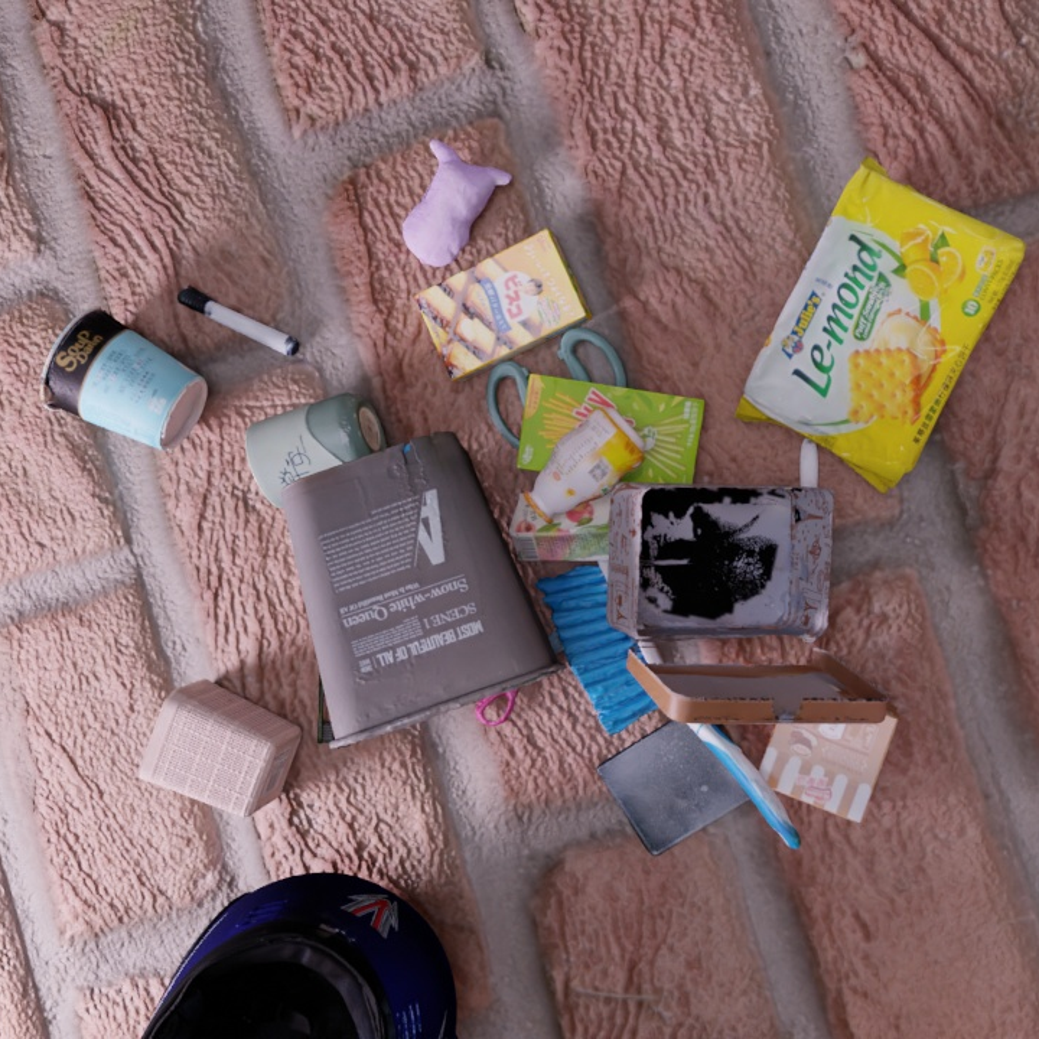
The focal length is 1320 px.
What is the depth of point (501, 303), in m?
1.18
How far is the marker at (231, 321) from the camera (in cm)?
125.9
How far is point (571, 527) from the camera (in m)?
1.15
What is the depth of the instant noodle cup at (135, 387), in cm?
124.1
